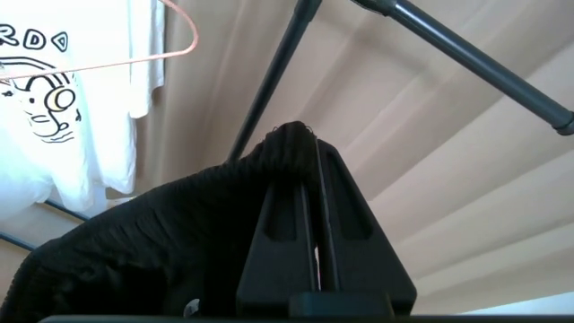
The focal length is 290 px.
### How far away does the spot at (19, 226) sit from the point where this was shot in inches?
39.4 inches

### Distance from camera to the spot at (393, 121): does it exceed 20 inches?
yep

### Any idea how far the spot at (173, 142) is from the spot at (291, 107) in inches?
15.1 inches

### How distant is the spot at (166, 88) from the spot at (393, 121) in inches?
20.4 inches

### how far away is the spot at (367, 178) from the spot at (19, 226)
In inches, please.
46.5 inches

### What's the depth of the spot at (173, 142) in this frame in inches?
34.0 inches

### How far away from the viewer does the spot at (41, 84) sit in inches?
19.9 inches

